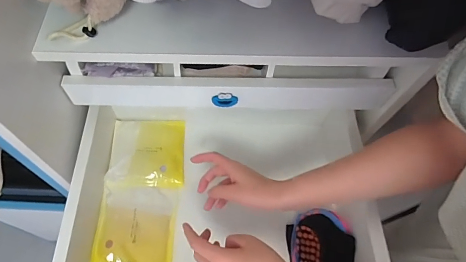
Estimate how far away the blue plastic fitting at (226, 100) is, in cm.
50.0
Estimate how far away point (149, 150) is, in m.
0.64
